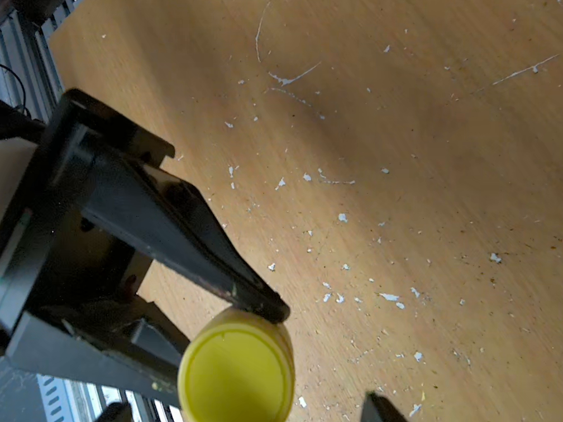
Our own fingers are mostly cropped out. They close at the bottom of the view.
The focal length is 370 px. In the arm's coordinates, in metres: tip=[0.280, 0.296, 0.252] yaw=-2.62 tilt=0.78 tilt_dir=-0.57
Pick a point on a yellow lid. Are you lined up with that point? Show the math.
Yellow lid: pixel (236, 370)
Spot straight below the gripper: (253, 409)
Gap right in the picture ≈ -0.004 m
Gap up in the picture ≈ 0.009 m
Picture right, in the arm's axes = (cos(yaw), sin(yaw)) = (cos(-2.62), sin(-2.62)) = (-0.867, -0.498)
Picture up, in the arm's axes = (-sin(yaw), cos(yaw)) = (0.498, -0.867)
Move = gap right * picture right + gap up * picture up = -0.004 * (-0.867, -0.498) + 0.009 * (0.498, -0.867) = (0.008, -0.006) m
New position = tip + move = (0.280, 0.296) + (0.008, -0.006) = (0.288, 0.290) m
Distance to move = sqrt(0.008^2 + (-0.006)^2) = 0.010 m
Lined up (within 0.02 m)? 0.010 < 0.02, so yes
